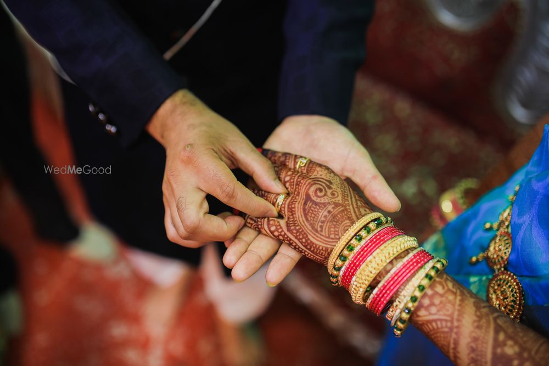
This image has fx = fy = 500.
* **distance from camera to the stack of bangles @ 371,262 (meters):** 0.385
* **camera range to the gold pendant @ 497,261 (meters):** 0.386
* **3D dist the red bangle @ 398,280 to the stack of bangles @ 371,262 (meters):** 0.024
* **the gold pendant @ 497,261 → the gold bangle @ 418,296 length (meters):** 0.073
